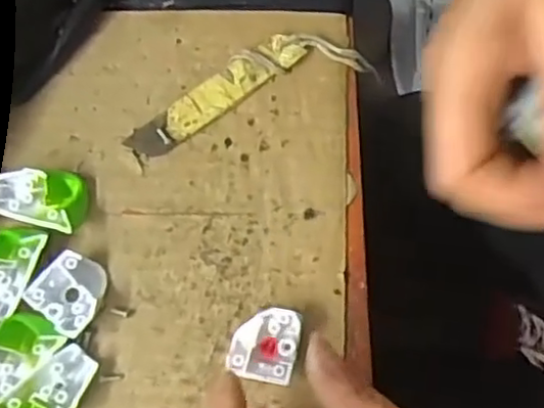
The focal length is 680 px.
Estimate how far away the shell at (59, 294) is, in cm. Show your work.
Edge pixels: (97, 262), (46, 319)
True size ≈ 3.6 cm
Size in pixels = √((97 - 46)² + (319 - 262)²) = 76 px
Distance from the camera = focal length × true size / size in pixels = 680 × 3.6 / 76 = 32.2 cm
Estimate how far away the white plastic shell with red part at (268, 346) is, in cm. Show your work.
Edge pixels: (273, 307), (257, 381)
True size ≈ 3.6 cm
Size in pixels = √((273 - 257)² + (381 - 307)²) = 76 px
Distance from the camera = focal length × true size / size in pixels = 680 × 3.6 / 76 = 32.2 cm
